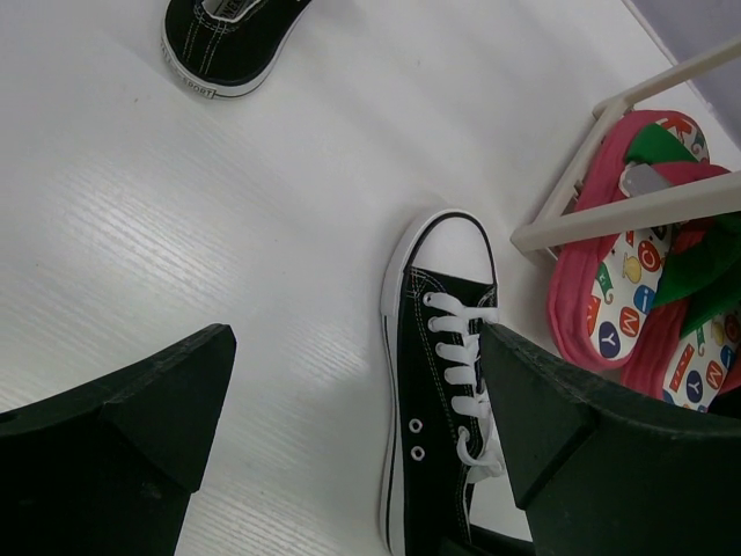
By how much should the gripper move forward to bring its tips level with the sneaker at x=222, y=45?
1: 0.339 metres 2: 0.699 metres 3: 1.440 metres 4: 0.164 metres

4: 0.164 metres

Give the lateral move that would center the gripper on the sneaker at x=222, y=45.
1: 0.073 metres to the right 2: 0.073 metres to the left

2: 0.073 metres to the left

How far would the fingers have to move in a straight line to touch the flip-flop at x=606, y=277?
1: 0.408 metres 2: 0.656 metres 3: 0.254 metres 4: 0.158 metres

3: 0.254 metres

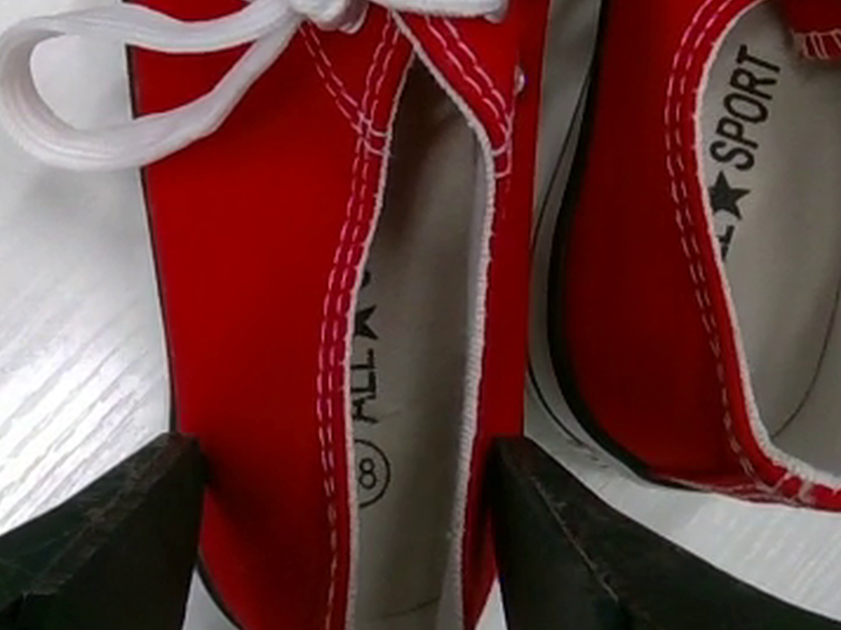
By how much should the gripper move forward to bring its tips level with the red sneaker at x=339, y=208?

0.019 metres.

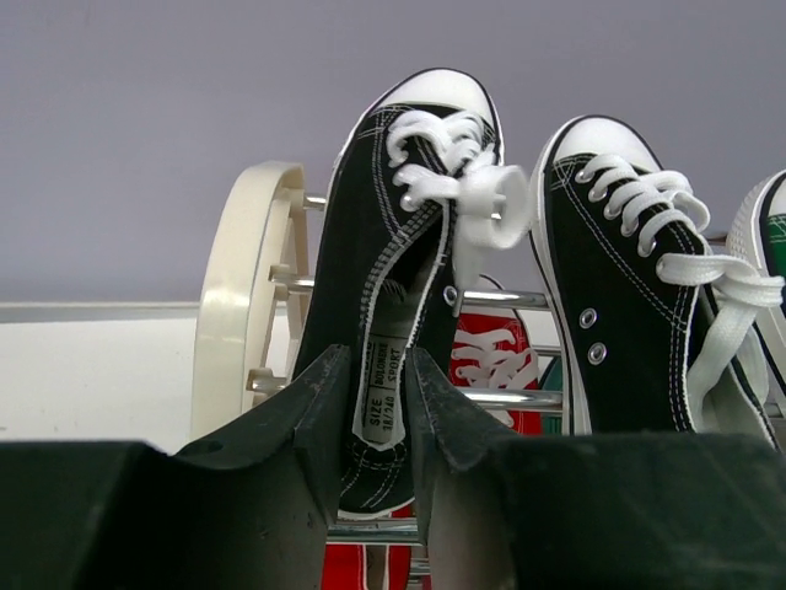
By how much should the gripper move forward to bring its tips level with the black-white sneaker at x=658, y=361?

0.008 metres.

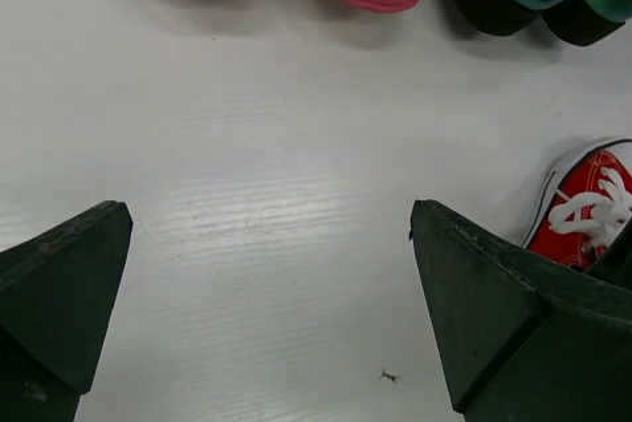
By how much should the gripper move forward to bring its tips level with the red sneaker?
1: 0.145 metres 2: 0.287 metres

1: 0.145 metres

